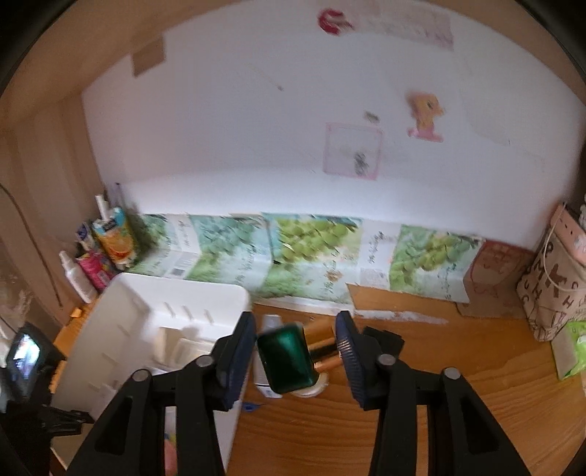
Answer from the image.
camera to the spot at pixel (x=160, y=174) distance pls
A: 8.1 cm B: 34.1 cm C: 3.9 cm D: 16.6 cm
B
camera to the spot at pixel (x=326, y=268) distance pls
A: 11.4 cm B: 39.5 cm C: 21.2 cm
B
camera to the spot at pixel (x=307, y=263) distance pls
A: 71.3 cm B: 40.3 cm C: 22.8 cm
B
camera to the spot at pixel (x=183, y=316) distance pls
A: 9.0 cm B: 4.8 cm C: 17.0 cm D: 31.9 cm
D
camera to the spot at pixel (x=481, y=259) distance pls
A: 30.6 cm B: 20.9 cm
A
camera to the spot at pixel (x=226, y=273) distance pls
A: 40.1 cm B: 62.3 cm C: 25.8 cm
A
